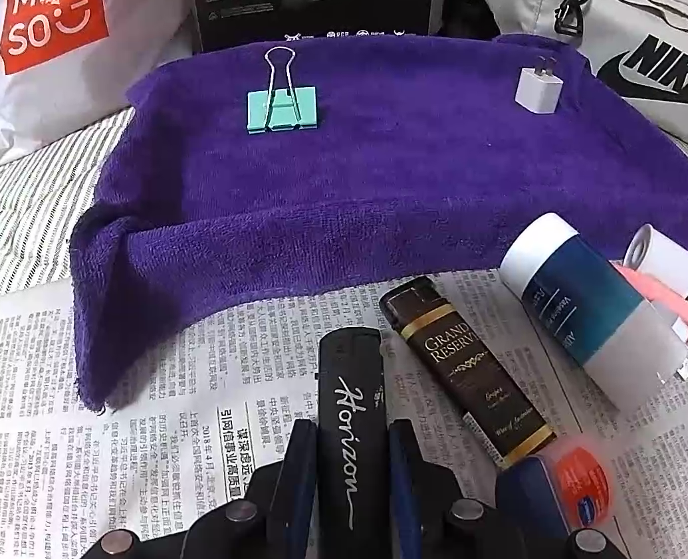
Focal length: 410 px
Please estimate how far the spot at pixel (x=673, y=342) lies from the spot at pixel (x=575, y=450). Use cm. Answer: About 5.5 centimetres
So how far away from us is the spot at pixel (x=673, y=342) in this picture, in cm? Answer: About 10.3 centimetres
Check if the spot at pixel (x=367, y=241) is closer to camera than the spot at pixel (x=516, y=47). Answer yes or no. Answer: Yes
camera to the spot at pixel (x=199, y=109) distance pls
Use cm. Answer: About 24.5 centimetres
Does the gap between the lens and the spot at pixel (x=32, y=505) exceed 5 centimetres? Answer yes or no. Answer: Yes
From the camera, how far is the spot at pixel (x=575, y=450), in cm? Answer: About 9.5 centimetres
Give me the range from the camera to the spot at pixel (x=245, y=511). Use cm. Answer: About 7.3 centimetres
Distance of the spot at pixel (x=516, y=47) relative to the spot at pixel (x=32, y=505), in cm? Answer: About 41.8 centimetres
